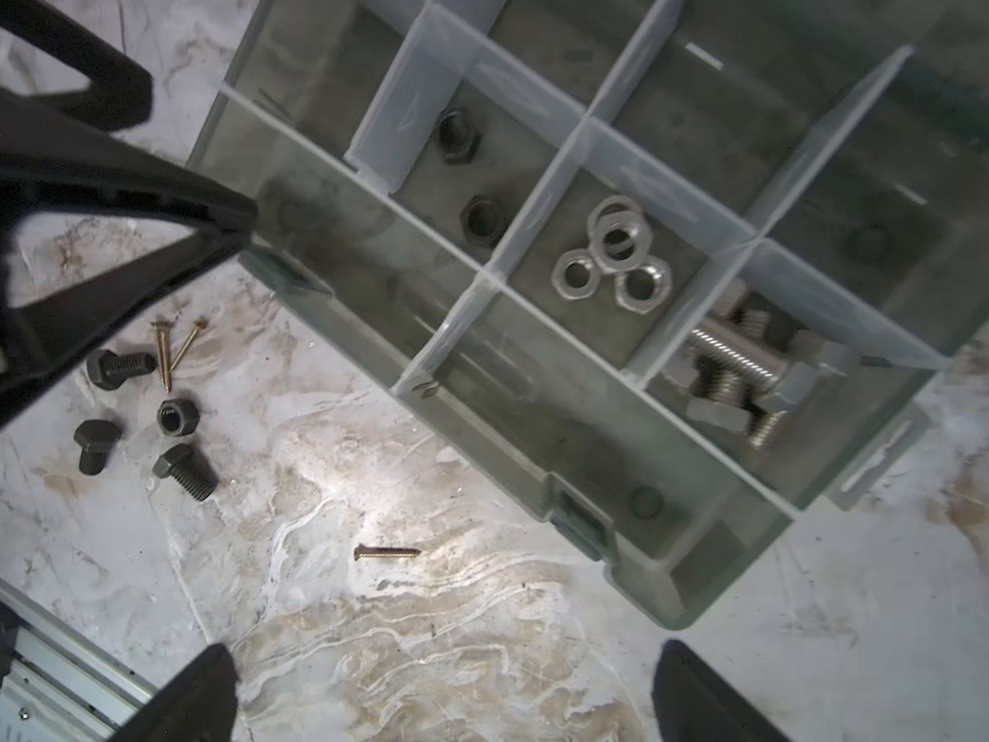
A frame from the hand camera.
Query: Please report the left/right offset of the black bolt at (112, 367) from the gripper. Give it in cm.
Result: I need to move sideways to line up with the black bolt at (112, 367), and the move is 20.5 centimeters to the left.
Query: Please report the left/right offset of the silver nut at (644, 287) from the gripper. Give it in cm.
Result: I need to move sideways to line up with the silver nut at (644, 287), and the move is 9.6 centimeters to the right.
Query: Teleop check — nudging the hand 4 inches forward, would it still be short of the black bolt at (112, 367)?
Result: Yes
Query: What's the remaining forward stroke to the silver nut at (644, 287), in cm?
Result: The approach depth from the fingertips to the silver nut at (644, 287) is about 15.4 centimeters.
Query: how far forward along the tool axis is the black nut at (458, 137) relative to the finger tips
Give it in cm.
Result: The remaining forward travel before the fingers are even with the black nut at (458, 137) is 19.6 centimeters.
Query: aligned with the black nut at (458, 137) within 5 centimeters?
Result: No
